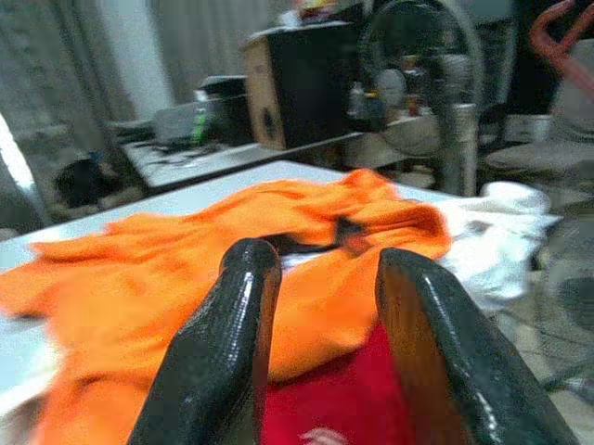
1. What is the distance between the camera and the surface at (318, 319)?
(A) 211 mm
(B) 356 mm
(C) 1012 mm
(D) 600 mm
A
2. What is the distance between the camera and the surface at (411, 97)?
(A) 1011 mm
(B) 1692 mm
A
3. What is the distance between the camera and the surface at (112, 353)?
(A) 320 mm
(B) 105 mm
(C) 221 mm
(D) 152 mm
C
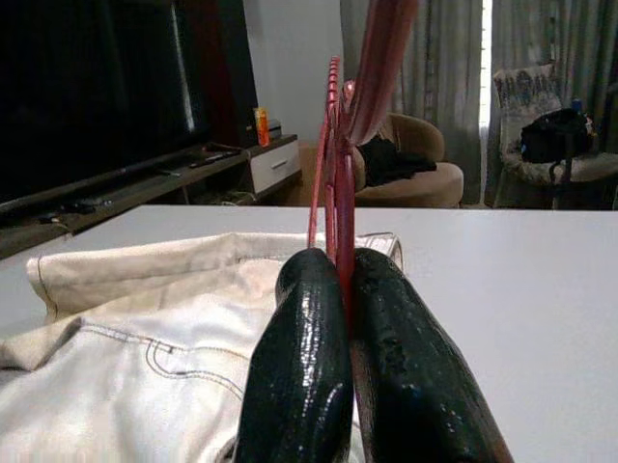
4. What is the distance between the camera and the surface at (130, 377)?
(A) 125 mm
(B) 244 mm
B
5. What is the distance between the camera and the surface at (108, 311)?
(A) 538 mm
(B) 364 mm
B
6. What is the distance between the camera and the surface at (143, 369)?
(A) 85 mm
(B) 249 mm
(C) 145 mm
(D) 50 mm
B
